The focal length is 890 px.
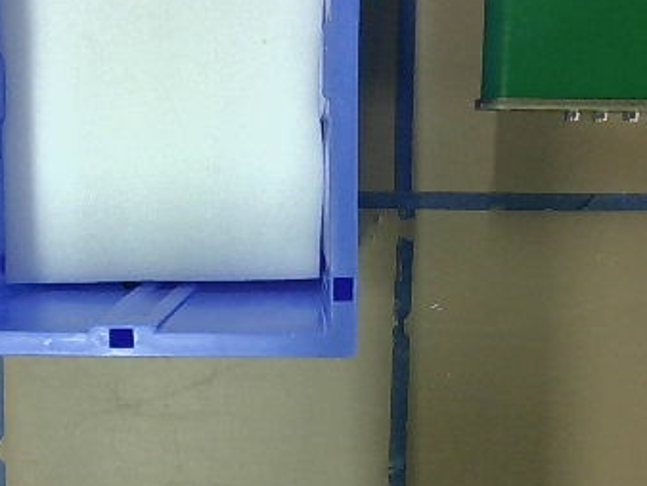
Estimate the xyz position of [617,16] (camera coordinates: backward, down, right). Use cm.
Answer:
(-43.1, -10.7, 13.8)

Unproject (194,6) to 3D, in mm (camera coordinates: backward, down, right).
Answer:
(-470, -124, -68)

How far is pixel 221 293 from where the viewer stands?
0.468 metres

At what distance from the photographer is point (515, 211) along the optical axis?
512 millimetres

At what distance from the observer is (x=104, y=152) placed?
0.474 m

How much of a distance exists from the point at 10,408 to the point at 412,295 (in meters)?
0.250

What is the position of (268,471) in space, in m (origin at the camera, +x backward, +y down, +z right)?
(-0.525, 0.137, -0.033)

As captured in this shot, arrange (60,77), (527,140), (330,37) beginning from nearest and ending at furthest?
(330,37)
(60,77)
(527,140)

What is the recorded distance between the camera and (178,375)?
520mm

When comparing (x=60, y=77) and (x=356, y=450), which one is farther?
(x=356, y=450)

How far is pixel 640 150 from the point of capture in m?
0.509

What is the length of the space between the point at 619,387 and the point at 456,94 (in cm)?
19.4

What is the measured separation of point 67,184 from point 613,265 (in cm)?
30.9

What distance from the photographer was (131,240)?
18.76 inches

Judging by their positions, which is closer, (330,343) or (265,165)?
(330,343)

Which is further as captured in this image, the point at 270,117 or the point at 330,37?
the point at 270,117

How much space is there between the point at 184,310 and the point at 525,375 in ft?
0.695

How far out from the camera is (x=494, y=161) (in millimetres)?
509

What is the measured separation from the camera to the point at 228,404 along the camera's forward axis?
0.522 meters

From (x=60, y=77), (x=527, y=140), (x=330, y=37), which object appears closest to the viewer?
(x=330, y=37)

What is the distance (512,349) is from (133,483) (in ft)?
0.787

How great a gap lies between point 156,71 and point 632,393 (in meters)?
0.326

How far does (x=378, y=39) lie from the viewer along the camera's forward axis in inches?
19.83
